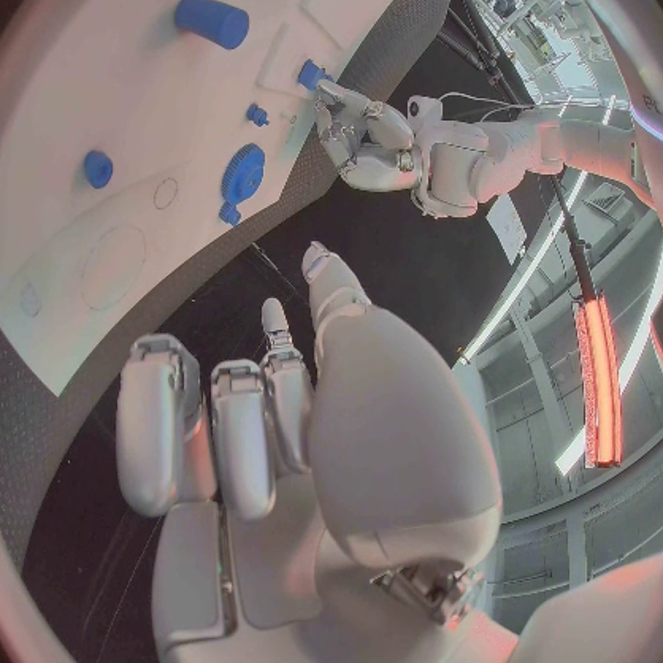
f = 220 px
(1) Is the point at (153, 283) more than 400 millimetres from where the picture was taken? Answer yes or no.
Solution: No
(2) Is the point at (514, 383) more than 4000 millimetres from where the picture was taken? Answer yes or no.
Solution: No
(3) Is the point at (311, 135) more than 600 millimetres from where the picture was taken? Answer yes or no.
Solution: No
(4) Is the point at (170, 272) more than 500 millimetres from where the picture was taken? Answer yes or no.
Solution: No
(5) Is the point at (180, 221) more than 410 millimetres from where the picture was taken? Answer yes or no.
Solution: No
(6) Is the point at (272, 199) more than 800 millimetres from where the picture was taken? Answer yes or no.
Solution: No
